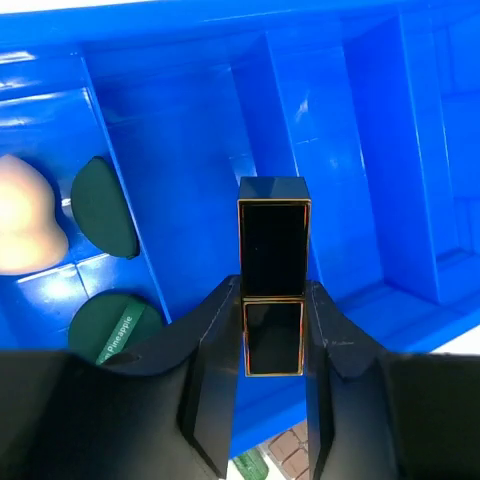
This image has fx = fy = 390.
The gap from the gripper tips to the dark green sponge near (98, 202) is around eleven centimetres.
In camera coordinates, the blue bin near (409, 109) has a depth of twenty-three centimetres.
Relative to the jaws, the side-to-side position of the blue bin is eight centimetres to the right.
